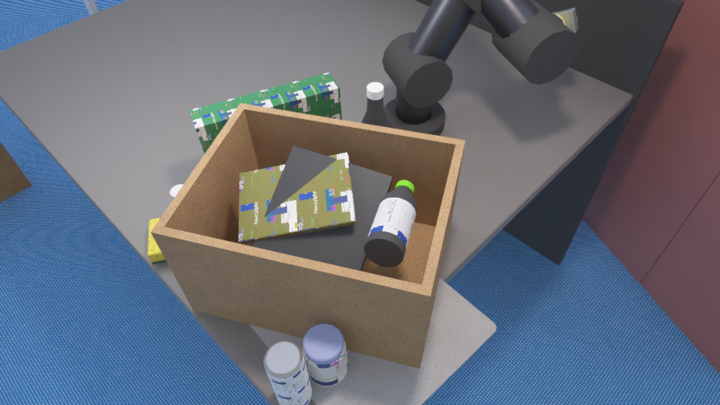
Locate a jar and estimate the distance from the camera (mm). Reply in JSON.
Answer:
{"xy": [325, 354], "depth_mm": 729}

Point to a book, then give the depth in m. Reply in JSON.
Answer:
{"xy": [300, 209], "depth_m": 0.803}

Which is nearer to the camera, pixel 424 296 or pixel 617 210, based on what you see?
pixel 424 296

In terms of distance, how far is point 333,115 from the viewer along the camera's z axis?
103.1 cm

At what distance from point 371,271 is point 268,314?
208 mm

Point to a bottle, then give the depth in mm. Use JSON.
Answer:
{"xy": [392, 226], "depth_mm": 724}

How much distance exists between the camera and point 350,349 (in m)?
0.83

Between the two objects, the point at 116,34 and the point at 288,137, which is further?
the point at 116,34

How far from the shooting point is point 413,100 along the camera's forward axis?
106.5cm

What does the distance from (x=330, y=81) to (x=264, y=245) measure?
0.38m

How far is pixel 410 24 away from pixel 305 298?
3.355 feet

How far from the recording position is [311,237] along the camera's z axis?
0.80m

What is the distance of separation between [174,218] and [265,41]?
33.48 inches

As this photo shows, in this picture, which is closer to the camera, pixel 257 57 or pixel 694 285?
pixel 257 57

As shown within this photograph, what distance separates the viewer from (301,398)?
29.16 inches

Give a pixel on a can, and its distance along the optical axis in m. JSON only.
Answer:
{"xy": [288, 373], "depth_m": 0.672}

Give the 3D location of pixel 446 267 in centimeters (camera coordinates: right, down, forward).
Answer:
(15.8, 11.8, 93.6)

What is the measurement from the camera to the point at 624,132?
5.219 ft

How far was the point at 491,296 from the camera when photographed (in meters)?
1.72

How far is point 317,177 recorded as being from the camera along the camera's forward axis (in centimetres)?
82.5

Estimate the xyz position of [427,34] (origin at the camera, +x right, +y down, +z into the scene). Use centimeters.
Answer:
(13.2, -33.2, 101.0)
